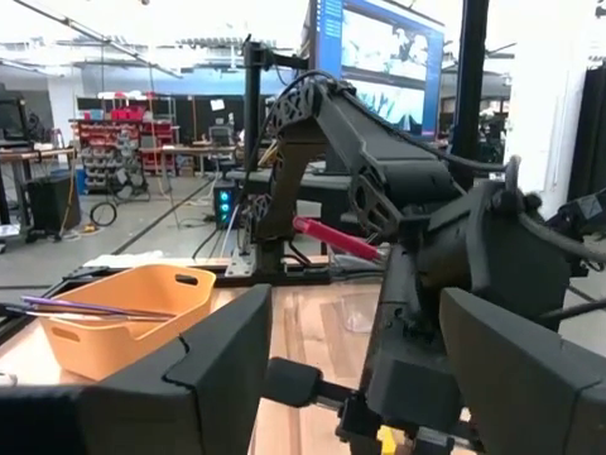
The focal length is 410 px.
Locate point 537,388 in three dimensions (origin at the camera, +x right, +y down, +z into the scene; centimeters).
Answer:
(3.8, 2.6, 6.5)

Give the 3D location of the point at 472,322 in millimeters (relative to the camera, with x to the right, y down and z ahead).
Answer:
(36, 20, 85)

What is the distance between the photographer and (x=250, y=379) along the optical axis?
0.086m

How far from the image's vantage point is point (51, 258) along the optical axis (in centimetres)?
311.0

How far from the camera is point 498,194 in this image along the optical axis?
220 mm

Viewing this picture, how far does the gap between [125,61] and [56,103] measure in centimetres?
96.1

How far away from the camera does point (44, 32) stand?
460.1cm

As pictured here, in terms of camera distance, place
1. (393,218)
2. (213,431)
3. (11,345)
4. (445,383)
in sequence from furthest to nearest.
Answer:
(11,345)
(393,218)
(445,383)
(213,431)

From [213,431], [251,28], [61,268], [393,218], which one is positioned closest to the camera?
[213,431]

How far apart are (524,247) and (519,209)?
21 millimetres

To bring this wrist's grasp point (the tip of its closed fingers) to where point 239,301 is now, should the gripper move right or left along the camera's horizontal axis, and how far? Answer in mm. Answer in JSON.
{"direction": "left", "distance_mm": 29}

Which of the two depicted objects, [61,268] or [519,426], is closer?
[519,426]

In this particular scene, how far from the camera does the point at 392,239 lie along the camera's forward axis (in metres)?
0.283

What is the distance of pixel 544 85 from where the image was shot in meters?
3.266

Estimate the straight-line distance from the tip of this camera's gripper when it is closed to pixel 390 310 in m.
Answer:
0.169

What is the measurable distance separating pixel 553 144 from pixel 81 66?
16.528 ft

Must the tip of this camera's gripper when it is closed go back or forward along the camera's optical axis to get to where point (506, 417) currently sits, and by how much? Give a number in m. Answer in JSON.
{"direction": "back", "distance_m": 0.035}

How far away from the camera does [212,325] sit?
81mm

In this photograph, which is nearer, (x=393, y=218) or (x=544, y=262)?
(x=544, y=262)

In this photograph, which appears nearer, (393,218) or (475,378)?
(475,378)

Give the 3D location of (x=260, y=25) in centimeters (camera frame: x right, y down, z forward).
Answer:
(-45.8, -219.9, 447.8)

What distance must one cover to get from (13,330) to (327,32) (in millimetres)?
857

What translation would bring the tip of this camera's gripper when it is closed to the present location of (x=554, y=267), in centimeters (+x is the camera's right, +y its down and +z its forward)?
(12.4, 0.2, 10.9)

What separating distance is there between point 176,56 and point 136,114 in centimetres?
80.1

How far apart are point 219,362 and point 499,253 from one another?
18.5 centimetres

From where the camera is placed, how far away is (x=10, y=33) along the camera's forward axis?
4.536 m

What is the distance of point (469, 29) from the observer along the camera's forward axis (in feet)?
2.156
